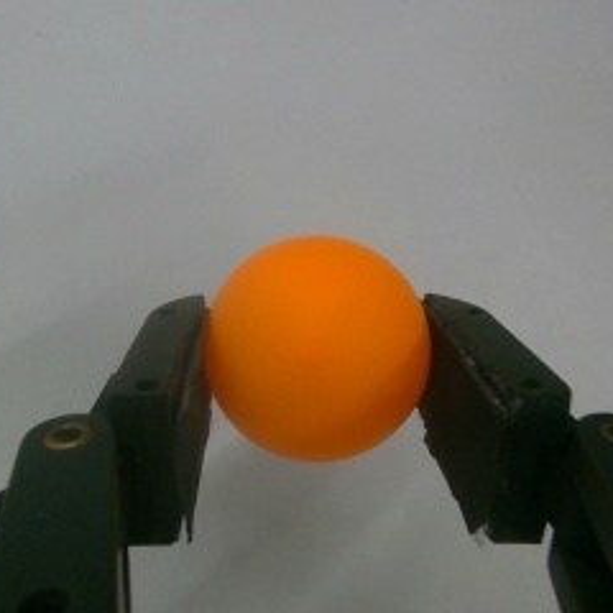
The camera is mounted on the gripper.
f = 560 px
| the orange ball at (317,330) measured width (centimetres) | 3 |
